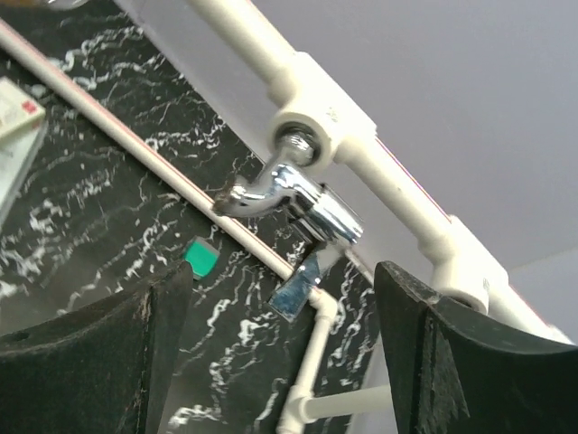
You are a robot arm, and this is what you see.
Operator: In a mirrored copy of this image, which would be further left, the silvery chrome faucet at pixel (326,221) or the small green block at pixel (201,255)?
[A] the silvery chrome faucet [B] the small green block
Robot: A
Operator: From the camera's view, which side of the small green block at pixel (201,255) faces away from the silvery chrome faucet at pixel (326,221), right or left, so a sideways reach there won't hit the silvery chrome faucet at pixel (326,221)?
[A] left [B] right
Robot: A
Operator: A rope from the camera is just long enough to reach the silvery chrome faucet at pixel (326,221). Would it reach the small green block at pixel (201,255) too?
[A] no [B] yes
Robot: A
